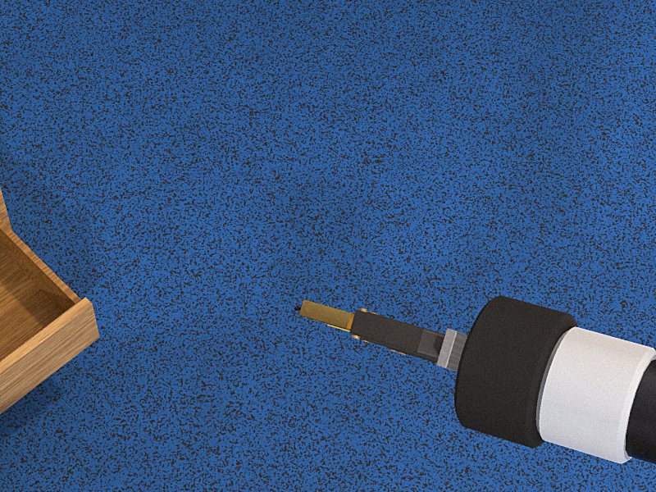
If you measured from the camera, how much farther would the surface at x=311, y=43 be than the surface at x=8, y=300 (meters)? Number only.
0.35
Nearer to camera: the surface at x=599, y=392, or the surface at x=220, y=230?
surface at x=599, y=392
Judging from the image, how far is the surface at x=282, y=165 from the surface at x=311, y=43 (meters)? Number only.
0.21
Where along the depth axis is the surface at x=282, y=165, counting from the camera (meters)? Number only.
2.13
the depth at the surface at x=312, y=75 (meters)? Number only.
2.21
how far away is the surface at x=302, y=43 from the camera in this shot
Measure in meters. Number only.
2.24
